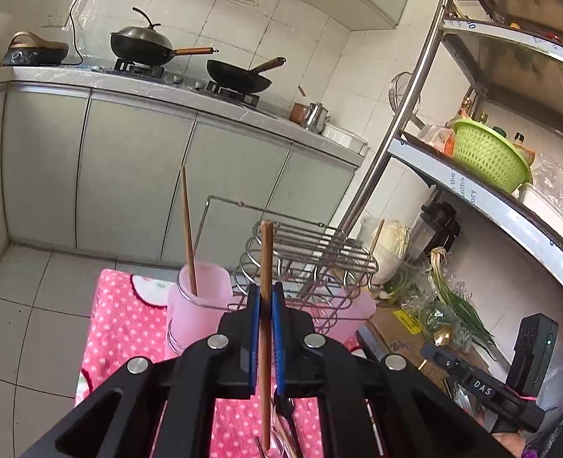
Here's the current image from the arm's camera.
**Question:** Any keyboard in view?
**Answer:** No.

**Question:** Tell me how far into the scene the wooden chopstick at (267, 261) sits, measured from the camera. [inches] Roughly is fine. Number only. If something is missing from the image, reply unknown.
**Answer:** 5

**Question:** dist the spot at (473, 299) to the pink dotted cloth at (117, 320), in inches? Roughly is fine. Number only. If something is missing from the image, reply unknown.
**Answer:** 37

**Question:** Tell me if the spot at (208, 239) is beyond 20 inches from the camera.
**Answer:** Yes.

